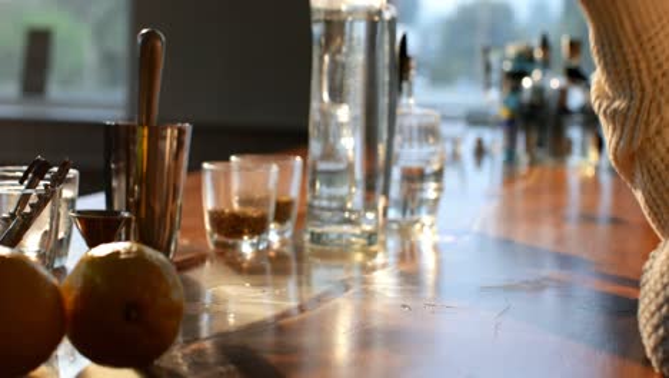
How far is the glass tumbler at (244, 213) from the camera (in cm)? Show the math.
Opposite edges: (239, 162), (239, 252)
Physical size ≈ 10.1 cm
Size in the image = 252 - 162 = 90 px
Focal length ≈ 1460 px
Distance = focal length · physical size / size in the image = 1460 · 10.1 / 90 = 163.8 cm
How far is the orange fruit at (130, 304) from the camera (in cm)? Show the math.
Opposite edges: (123, 241), (123, 367)
Physical size ≈ 9.4 cm
Size in the image = 367 - 241 = 126 px
Distance = focal length · physical size / size in the image = 1460 · 9.4 / 126 = 108.9 cm
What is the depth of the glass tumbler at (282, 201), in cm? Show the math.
Opposite edges: (233, 154), (277, 245)
Physical size ≈ 12.1 cm
Size in the image = √((277 - 233)² + (245 - 154)²) = 101 px
Distance = focal length · physical size / size in the image = 1460 · 12.1 / 101 = 174.9 cm
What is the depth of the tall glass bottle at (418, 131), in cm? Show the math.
Opposite edges: (405, 34), (391, 222)
Physical size ≈ 25.2 cm
Size in the image = √((405 - 391)² + (222 - 34)²) = 189 px
Distance = focal length · physical size / size in the image = 1460 · 25.2 / 189 = 194.7 cm
